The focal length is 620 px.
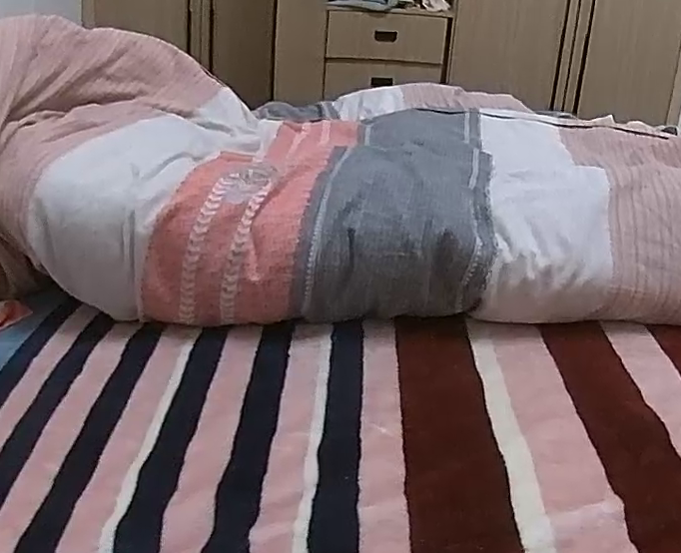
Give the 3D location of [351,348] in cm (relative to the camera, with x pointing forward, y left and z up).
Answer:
(60.4, -1.1, -7.2)

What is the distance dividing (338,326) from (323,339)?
2.9 centimetres

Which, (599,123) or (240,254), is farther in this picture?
(599,123)

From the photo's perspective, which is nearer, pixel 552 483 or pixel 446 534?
pixel 446 534

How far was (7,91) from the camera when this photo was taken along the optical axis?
0.682 meters

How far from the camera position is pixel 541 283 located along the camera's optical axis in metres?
0.598

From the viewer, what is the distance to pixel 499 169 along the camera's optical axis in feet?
2.315

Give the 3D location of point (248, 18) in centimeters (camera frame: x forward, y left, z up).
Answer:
(199.9, 34.0, 91.4)

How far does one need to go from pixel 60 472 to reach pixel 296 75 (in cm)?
161.1

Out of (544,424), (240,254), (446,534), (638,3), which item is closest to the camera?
(446,534)

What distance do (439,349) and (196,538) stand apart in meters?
0.315

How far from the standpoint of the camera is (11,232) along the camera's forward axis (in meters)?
0.622

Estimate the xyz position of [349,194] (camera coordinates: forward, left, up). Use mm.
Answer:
(629, -8, 85)

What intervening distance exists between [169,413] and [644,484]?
397 millimetres

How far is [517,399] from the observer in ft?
1.691

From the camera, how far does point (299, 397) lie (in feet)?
1.739

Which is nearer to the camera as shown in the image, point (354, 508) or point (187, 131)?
point (354, 508)

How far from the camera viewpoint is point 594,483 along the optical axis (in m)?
0.405

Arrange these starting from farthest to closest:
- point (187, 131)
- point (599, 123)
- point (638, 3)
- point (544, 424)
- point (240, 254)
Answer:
point (638, 3)
point (599, 123)
point (187, 131)
point (240, 254)
point (544, 424)

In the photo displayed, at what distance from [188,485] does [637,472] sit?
0.344 metres

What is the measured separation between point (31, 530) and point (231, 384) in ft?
0.749

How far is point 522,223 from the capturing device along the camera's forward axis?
2.018 ft

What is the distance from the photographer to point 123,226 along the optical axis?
590mm
